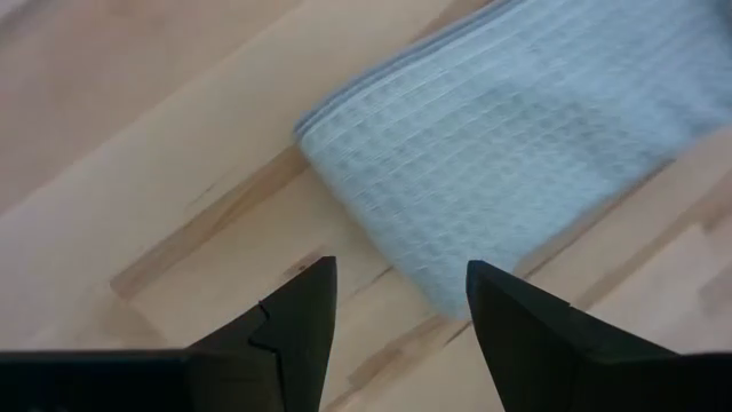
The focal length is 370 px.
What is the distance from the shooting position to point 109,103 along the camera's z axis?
0.15 metres

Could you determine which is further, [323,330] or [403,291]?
[403,291]

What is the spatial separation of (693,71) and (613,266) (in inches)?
4.25

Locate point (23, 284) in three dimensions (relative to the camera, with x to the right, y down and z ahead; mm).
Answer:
(-143, 31, 151)

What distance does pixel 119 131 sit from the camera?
5.85 inches

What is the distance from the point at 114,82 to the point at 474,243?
0.16 meters

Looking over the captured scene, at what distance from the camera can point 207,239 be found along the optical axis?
0.16 meters

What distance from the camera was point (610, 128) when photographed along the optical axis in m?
0.17

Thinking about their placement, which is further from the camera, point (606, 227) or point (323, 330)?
point (606, 227)

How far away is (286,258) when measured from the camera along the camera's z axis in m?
0.17

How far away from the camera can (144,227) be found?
0.515 feet

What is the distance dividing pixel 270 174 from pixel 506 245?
0.368ft

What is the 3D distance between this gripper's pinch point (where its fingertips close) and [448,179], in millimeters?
65

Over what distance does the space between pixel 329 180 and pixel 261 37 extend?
0.07 meters

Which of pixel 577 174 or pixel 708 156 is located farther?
pixel 708 156

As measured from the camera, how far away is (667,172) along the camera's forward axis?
212 millimetres

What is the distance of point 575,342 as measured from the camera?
61 millimetres

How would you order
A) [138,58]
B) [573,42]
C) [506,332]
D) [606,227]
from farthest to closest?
[606,227], [573,42], [138,58], [506,332]

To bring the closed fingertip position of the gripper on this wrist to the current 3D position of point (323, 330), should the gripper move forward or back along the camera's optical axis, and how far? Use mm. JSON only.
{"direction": "back", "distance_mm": 22}

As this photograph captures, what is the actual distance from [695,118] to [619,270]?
0.09 metres

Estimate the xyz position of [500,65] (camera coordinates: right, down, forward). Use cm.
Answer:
(5.7, -6.2, 15.9)

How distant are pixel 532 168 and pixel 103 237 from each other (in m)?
0.19

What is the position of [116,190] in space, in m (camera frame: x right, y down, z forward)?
(-0.105, -0.008, 0.152)

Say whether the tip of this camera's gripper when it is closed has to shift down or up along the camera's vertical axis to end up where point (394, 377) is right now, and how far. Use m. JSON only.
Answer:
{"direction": "down", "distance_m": 0.070}

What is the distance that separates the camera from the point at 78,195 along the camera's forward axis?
149mm

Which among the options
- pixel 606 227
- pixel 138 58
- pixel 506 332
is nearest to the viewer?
pixel 506 332

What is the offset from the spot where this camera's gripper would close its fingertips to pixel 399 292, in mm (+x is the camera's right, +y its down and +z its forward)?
(5, 23, 79)
